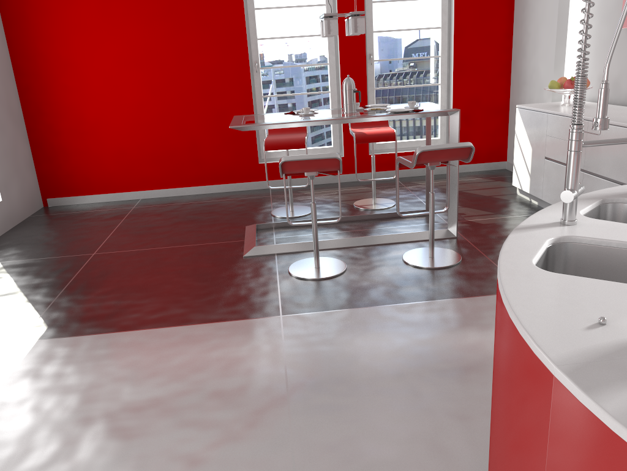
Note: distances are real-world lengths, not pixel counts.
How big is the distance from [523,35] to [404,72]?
1.32 m

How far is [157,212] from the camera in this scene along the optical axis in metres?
5.67

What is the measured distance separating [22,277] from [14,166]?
80.5 inches

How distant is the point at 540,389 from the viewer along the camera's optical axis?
104cm

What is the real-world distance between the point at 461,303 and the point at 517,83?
390 centimetres

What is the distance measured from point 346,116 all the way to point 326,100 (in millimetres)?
2340

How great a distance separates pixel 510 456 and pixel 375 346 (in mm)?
1571

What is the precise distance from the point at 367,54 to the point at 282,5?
1.08 m

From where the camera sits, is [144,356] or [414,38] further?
[414,38]

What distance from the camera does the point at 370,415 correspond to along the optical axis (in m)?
2.27

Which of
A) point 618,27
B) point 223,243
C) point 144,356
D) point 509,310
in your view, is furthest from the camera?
point 223,243

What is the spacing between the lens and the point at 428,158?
11.5ft

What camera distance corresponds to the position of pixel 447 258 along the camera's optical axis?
388cm

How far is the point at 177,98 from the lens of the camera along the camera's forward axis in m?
6.01

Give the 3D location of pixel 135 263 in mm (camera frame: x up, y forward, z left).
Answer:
(-217, 4223, 1383)

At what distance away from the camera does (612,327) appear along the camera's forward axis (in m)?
1.09

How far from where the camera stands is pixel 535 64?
5.71 m

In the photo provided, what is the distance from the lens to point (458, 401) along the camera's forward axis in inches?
91.4

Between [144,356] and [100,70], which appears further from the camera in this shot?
[100,70]

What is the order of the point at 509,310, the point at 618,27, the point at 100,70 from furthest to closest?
the point at 100,70 > the point at 618,27 > the point at 509,310

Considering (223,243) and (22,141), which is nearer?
(223,243)

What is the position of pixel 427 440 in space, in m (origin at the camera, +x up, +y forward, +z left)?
(-0.79, 2.10, -0.44)

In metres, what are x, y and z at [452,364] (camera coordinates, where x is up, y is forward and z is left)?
(-0.62, 2.60, -0.67)
